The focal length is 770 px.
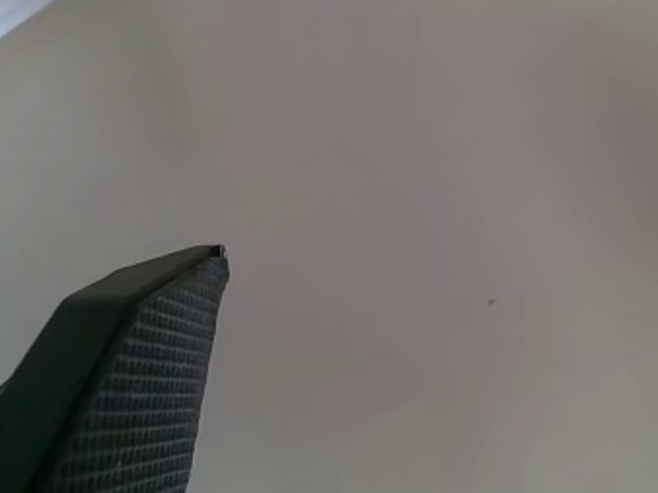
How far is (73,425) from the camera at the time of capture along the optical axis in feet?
0.212

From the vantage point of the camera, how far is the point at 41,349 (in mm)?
72

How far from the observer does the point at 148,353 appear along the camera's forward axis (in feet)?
0.258

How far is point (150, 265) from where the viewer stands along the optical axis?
94 millimetres
